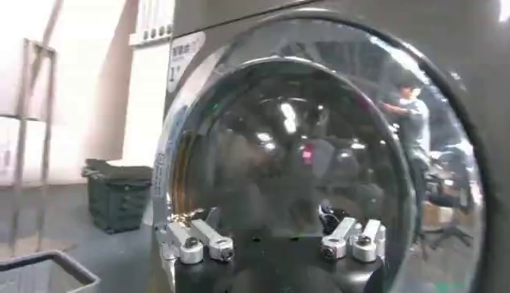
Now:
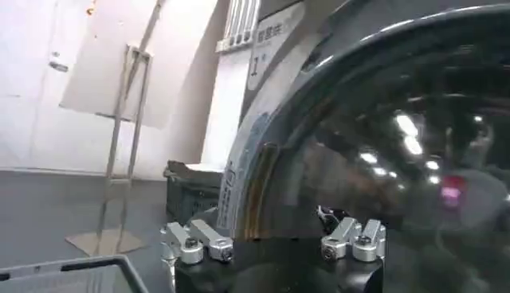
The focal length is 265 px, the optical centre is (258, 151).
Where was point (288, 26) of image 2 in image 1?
[195, 48]
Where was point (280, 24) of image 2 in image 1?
[188, 45]
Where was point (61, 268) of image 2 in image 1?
out of view
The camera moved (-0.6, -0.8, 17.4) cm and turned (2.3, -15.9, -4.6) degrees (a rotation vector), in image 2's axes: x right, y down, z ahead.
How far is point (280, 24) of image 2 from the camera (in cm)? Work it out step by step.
Match in image 1: (188, 45)
Lens distortion: small
Without the rotation = (188, 45) rotated by (-2.3, 15.9, 4.6) degrees = (271, 58)
Disparity in y = 58 - 24 = 34 px
Pixels from centre = 58 - 151 = -93 px
Depth = (focal length * move down - pixels from centre * move ahead) / disparity = (265 * (-0.8) - (-93) * 17.4) / 34 = (-212 - (-1618.2)) / 34 = 1406.2 / 34 = 41.4 cm
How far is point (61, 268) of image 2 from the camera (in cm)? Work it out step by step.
Match in image 1: out of view, so can't triangulate
Estimated depth ≈ 72.2 cm
